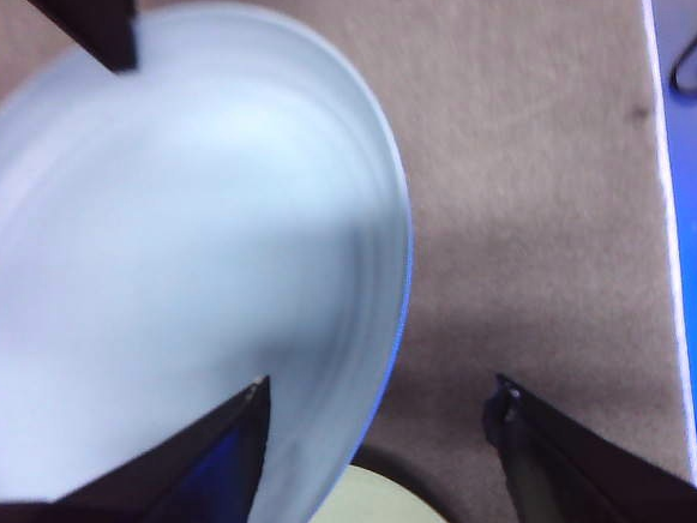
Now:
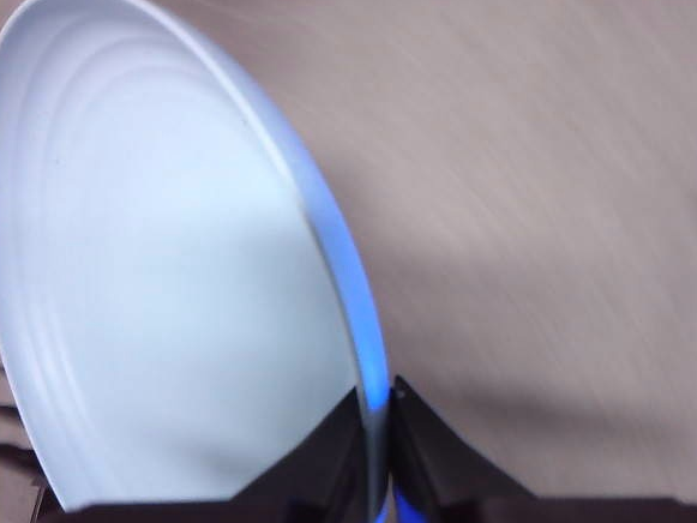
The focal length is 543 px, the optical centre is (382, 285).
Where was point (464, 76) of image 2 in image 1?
[401, 37]
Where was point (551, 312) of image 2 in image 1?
[513, 238]
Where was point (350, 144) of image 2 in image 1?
hidden
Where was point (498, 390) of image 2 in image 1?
[478, 318]
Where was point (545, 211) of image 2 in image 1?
[493, 147]
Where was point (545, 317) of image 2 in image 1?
[508, 243]
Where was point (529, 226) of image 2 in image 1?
[481, 163]
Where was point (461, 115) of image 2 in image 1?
[404, 74]
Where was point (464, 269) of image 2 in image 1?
[430, 215]
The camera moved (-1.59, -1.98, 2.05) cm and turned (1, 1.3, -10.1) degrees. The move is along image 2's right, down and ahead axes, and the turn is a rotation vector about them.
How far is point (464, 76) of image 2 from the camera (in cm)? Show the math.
Match in image 1: (401, 37)
Lens distortion: small
With the camera's turn undone = (401, 37) rotated by (-1, -1.3, 10.1) degrees = (431, 55)
Shift in x = 431 − 464 = -33 px
Pixels from centre = 431 − 382 = 49 px
Depth = (focal length × move right − pixels from centre × move ahead) / shift = (543 × (-1.59) − 49 × 2.05) / (-33) = (-863.37 − 100.45) / (-33) = -963.82 / (-33) = 29.2 cm
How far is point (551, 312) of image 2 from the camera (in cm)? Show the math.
Match in image 1: (513, 238)
Lens distortion: small
With the camera's turn undone = (513, 238) rotated by (-1, -1.3, 10.1) degrees = (505, 270)
Shift in x = 505 − 551 = -46 px
Pixels from centre = 505 − 382 = 123 px
Depth = (focal length × move right − pixels from centre × move ahead) / shift = (543 × (-1.59) − 123 × 2.05) / (-46) = (-863.37 − 252.15) / (-46) = -1115.52 / (-46) = 24.3 cm
